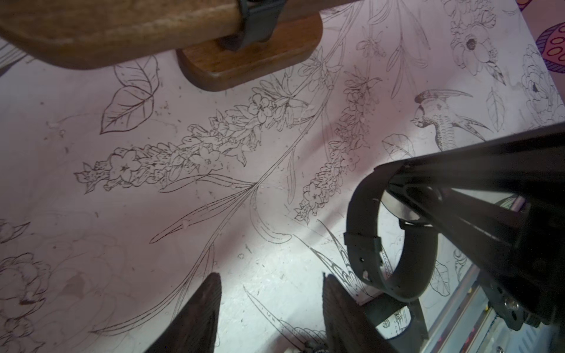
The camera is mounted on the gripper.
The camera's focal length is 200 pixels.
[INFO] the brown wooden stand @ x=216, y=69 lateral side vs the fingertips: left
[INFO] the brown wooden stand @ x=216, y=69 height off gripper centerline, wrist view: 86 millimeters up
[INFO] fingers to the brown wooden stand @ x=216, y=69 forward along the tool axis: 96 millimeters
